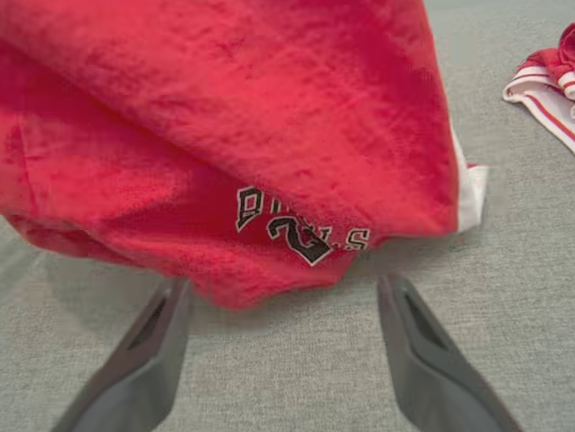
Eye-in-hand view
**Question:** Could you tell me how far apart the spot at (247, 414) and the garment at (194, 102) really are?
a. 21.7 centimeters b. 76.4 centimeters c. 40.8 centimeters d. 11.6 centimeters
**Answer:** d. 11.6 centimeters

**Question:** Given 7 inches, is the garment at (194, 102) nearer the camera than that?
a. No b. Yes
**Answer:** b. Yes

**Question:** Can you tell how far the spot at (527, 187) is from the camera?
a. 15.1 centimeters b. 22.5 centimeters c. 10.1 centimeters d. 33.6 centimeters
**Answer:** b. 22.5 centimeters

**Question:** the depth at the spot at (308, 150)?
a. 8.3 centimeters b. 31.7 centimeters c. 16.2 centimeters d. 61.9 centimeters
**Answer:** c. 16.2 centimeters

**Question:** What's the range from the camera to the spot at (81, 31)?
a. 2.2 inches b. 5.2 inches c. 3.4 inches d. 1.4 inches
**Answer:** b. 5.2 inches

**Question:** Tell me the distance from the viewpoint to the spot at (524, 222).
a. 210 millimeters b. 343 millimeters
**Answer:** a. 210 millimeters

